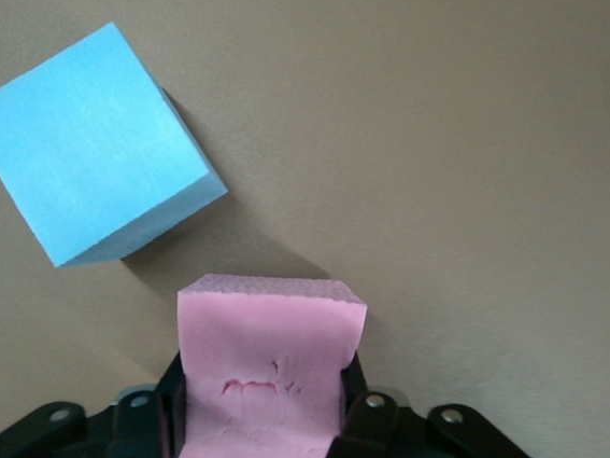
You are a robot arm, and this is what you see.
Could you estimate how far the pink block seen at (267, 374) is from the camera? 14cm
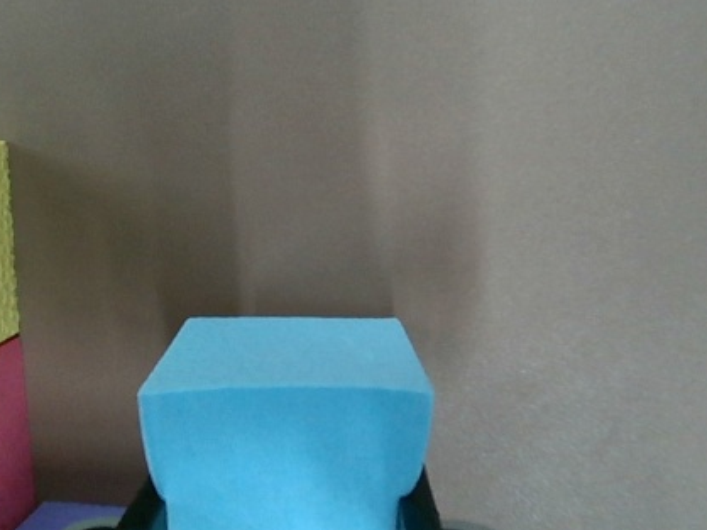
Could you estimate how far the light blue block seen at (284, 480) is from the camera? 13cm
